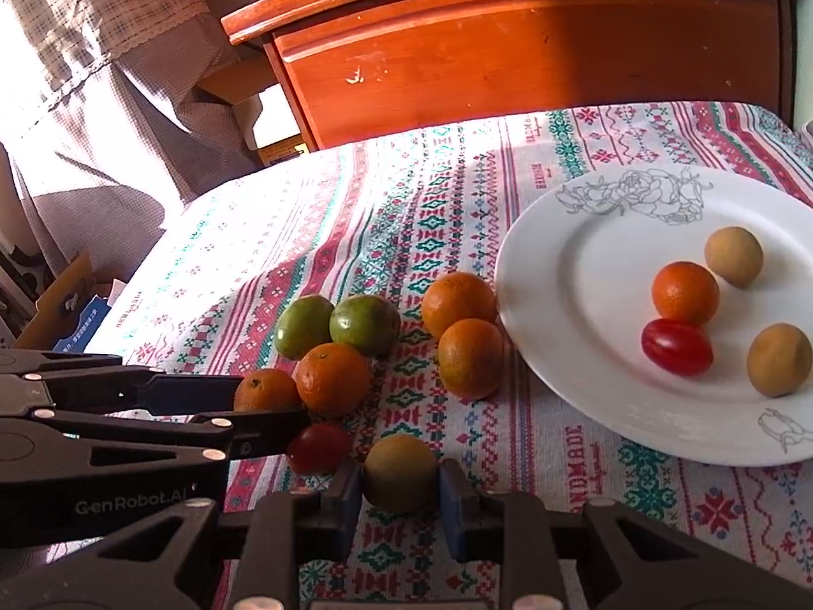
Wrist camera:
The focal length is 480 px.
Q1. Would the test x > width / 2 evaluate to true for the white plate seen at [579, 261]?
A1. yes

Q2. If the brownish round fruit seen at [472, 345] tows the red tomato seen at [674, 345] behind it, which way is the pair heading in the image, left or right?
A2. left

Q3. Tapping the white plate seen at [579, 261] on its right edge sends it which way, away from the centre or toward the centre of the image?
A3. toward the centre

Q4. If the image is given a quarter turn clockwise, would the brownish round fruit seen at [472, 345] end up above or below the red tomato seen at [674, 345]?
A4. above

